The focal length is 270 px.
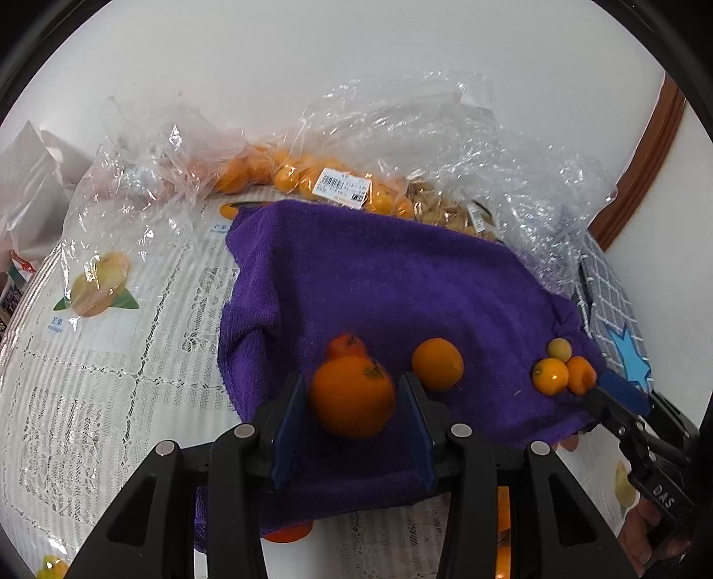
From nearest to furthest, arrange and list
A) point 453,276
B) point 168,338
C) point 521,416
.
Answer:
point 168,338
point 521,416
point 453,276

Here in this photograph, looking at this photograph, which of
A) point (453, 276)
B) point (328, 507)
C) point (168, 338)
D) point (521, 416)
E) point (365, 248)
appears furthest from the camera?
point (453, 276)

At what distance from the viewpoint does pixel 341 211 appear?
222mm

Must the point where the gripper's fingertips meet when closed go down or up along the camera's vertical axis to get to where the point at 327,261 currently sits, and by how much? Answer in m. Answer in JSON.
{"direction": "up", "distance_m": 0.072}

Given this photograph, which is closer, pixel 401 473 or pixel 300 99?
pixel 401 473

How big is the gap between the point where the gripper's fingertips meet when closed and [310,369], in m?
0.035

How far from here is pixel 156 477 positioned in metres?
0.049

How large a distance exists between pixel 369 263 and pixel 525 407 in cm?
17.9

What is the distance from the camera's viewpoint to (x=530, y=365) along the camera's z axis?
20.5cm

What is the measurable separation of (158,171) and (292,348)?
20.0 centimetres

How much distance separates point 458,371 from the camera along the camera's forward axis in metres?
0.156

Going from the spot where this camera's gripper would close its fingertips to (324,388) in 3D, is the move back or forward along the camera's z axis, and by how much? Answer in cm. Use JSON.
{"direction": "back", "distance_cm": 2.3}

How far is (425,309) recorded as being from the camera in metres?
0.216

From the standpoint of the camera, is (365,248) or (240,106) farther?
(240,106)

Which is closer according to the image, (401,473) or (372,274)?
(401,473)

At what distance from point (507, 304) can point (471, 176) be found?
16.8cm

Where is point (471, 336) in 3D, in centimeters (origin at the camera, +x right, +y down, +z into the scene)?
(9.7, 2.2, 20.9)

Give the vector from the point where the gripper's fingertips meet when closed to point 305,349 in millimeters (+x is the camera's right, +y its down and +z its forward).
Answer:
(-28, -10, 33)

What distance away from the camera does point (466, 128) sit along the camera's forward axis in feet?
0.935

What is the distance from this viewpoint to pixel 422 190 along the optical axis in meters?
0.313

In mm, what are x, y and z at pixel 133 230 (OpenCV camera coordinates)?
(-185, -65, 168)

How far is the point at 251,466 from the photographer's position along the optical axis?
64 mm

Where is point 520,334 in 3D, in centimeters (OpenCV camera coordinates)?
(16.0, 2.4, 22.6)

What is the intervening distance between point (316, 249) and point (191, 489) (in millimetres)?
187

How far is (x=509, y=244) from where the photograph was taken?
28.0 cm

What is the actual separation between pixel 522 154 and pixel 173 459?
0.400 metres

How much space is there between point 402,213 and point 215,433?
0.279m
